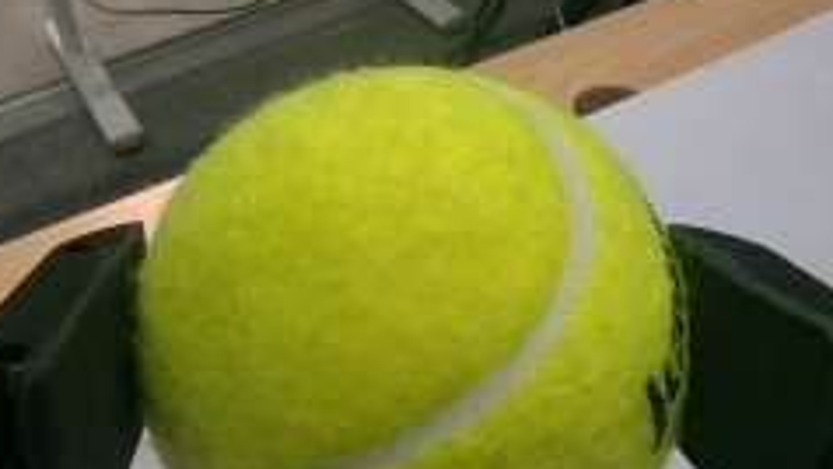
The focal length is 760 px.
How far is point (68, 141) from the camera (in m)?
1.584
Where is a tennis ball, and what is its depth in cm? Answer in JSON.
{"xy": [407, 344], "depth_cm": 7.8}
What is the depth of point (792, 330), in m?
0.083
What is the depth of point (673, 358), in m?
0.090
